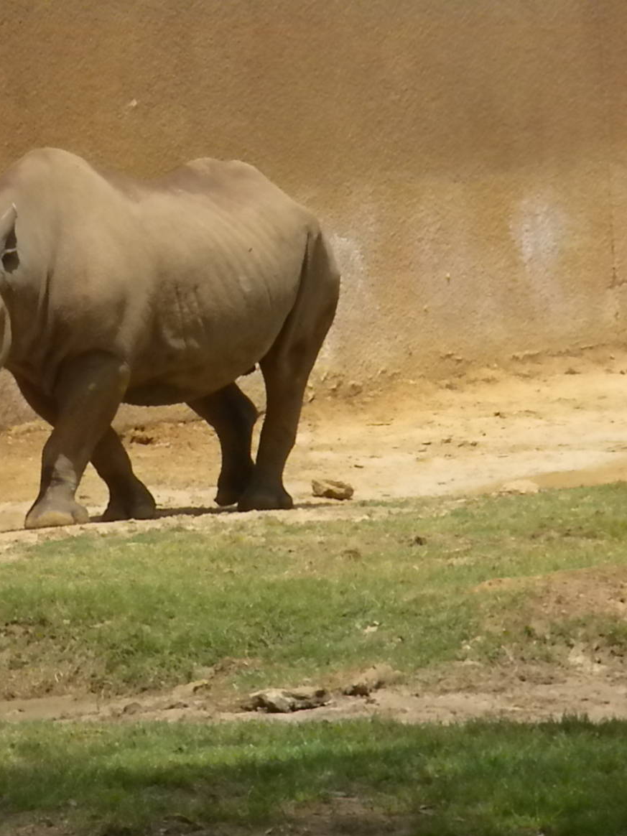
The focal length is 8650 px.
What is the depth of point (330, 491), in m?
33.262
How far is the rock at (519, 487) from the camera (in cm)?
3330.0
